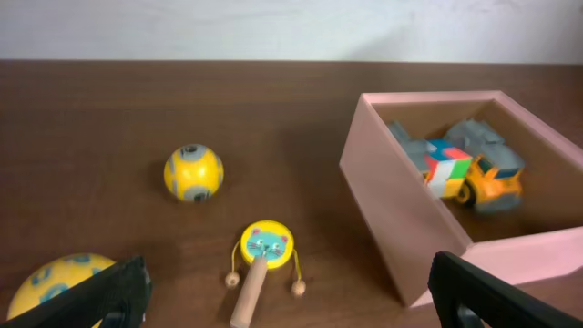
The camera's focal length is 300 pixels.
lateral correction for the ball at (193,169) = Left
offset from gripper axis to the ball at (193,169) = Left 9.2 cm and down 5.3 cm
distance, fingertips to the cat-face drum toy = 18.8 cm
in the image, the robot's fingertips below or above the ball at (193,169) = Below
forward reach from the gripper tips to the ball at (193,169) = 17.6 cm
